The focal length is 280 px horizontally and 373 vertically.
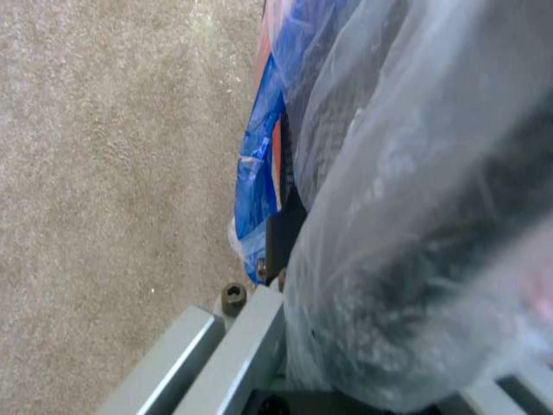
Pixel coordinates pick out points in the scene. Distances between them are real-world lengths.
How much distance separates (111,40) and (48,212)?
0.17 meters

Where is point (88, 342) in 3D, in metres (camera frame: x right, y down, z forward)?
(-0.206, 0.112, 0.307)

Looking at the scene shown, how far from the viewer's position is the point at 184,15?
1.179ft

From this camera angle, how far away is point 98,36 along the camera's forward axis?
333 mm

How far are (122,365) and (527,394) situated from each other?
355mm

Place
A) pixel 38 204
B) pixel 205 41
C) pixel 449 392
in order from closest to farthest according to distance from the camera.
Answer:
pixel 449 392
pixel 38 204
pixel 205 41

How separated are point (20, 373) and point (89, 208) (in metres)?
0.14

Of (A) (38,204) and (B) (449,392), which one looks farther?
(A) (38,204)

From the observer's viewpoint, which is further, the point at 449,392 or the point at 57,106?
the point at 57,106

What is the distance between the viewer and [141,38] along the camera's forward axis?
0.35 meters

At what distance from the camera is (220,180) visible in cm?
35.6

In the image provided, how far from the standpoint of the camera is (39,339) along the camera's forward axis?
29.6cm

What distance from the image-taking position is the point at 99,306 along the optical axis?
0.31m

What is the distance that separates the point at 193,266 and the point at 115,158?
13.2 centimetres

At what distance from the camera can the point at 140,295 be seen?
323 millimetres

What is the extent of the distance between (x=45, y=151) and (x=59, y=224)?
64 millimetres

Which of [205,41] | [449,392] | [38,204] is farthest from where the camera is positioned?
[205,41]

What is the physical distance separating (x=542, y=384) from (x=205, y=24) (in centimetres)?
39.9

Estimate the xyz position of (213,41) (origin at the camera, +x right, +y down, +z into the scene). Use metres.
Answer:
(-0.082, -0.163, 0.368)

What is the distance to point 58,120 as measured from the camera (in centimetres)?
31.6

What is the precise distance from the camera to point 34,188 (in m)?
0.30

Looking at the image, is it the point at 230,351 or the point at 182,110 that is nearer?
the point at 230,351

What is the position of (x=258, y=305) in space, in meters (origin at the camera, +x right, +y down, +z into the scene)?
(-0.005, 0.021, 0.080)
